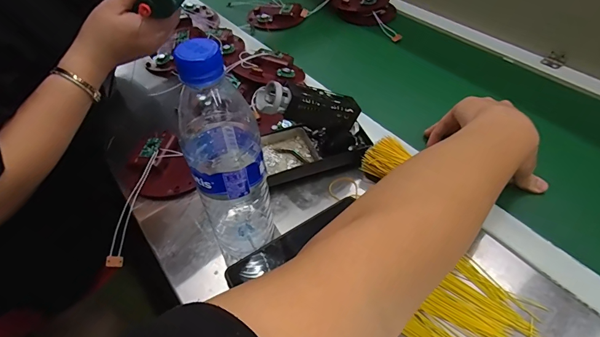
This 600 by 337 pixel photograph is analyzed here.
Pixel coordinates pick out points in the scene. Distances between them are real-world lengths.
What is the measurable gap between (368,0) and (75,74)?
57.5 centimetres

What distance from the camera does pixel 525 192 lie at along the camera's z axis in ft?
1.439

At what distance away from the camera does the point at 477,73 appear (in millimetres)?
676

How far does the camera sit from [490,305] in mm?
337

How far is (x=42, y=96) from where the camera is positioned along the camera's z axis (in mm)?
396

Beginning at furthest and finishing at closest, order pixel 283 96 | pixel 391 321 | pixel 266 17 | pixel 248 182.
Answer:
pixel 266 17, pixel 283 96, pixel 248 182, pixel 391 321

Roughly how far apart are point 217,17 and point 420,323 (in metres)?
0.719

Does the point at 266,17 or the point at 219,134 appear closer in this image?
the point at 219,134

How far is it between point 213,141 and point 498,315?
0.306m

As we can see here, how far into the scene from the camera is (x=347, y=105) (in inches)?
17.42

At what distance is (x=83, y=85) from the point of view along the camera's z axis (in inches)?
16.38

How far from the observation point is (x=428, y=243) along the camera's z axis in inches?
7.87

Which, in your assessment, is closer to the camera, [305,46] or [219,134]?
[219,134]

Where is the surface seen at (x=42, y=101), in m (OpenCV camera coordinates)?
(-0.278, -0.072, 0.392)

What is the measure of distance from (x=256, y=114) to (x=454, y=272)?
31.5 centimetres

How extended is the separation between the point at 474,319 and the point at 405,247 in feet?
0.642

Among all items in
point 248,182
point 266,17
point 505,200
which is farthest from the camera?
point 266,17

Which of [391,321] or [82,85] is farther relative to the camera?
[82,85]

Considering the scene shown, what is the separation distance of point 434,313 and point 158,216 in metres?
0.319

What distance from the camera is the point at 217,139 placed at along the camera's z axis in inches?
13.42

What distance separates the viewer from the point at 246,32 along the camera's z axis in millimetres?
743

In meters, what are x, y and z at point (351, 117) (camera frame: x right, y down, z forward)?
(0.063, -0.061, 0.441)

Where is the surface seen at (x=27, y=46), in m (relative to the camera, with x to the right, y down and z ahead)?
(-0.342, -0.153, 0.457)
